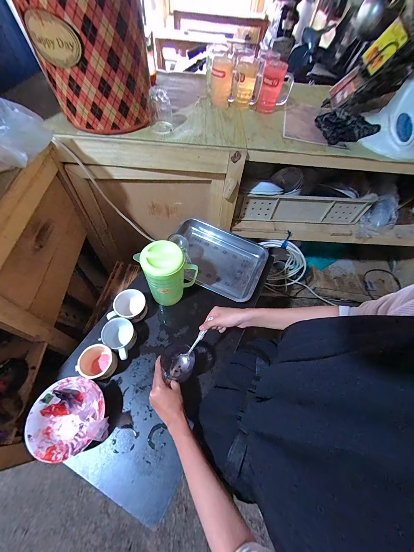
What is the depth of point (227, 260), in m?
0.735
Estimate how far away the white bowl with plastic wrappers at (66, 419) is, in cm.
49.1
